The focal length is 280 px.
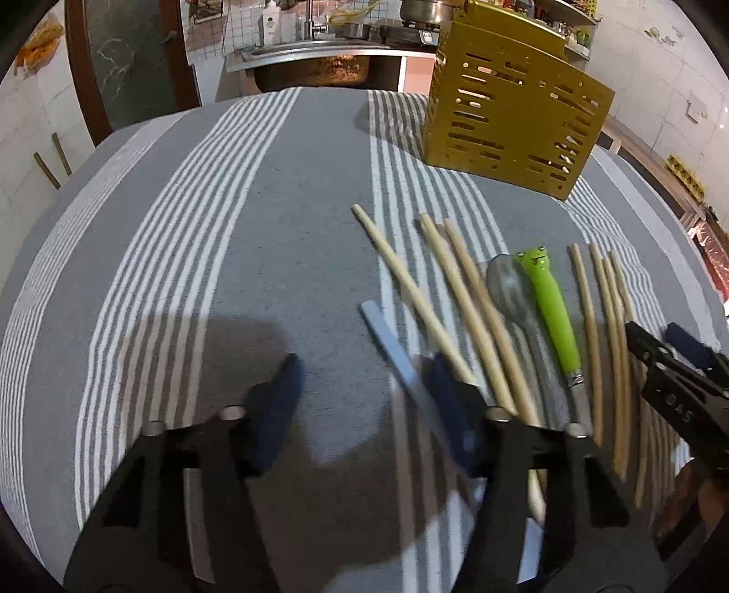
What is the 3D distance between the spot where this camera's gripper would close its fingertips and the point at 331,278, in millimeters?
48

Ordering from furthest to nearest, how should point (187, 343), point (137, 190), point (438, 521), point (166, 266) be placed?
point (137, 190) > point (166, 266) > point (187, 343) > point (438, 521)

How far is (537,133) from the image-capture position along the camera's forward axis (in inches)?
6.87

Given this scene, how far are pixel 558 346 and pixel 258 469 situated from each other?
14.9cm

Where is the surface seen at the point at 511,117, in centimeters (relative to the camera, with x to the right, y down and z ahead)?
(11.7, -13.8, 17.0)

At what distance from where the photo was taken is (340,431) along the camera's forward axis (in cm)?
10.6

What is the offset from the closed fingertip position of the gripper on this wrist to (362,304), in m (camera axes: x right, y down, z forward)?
(0.000, -0.028, 0.010)

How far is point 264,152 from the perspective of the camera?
21.6 centimetres

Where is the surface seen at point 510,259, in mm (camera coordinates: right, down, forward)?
(84, -18, 145)

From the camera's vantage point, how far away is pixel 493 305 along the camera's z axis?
0.14 meters

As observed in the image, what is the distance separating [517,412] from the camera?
11.0cm

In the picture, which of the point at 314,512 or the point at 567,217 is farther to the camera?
the point at 567,217

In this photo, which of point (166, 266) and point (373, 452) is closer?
point (373, 452)

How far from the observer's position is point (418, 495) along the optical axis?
92mm

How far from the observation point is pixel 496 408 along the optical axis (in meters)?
0.08

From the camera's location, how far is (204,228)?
16.4 centimetres

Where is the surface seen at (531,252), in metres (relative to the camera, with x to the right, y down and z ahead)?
(0.103, -0.024, 0.152)

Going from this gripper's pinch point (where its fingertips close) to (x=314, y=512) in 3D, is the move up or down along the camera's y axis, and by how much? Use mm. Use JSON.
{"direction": "down", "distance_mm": 54}

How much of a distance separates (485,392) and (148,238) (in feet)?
0.76

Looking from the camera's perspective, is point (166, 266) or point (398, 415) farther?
point (166, 266)

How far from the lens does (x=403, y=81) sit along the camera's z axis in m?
0.87

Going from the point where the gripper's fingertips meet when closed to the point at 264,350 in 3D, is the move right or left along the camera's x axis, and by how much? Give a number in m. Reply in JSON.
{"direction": "left", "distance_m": 0.046}

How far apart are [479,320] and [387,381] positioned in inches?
2.19

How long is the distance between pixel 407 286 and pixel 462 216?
0.248ft

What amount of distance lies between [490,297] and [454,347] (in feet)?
0.12

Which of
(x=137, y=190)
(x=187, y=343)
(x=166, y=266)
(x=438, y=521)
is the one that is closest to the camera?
(x=438, y=521)

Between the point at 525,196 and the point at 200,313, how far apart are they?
0.844 ft
